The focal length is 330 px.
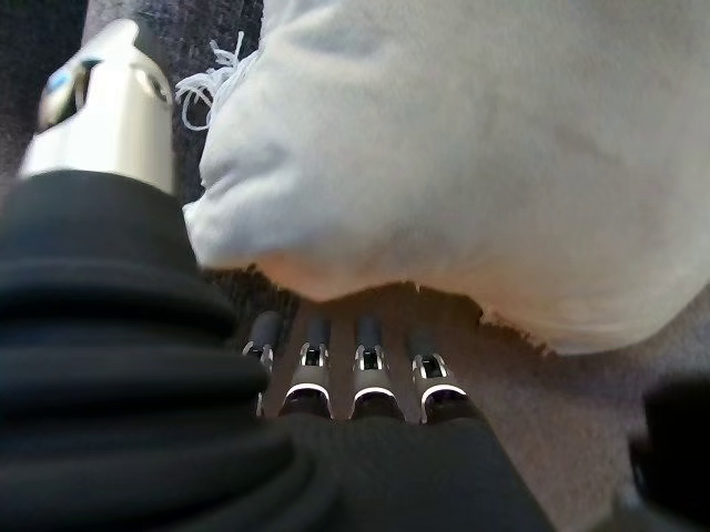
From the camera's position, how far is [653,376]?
9.24 inches

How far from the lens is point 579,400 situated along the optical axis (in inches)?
10.33

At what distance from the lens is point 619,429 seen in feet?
0.811

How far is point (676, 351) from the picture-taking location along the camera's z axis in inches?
8.90

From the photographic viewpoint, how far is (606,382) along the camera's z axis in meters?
0.252
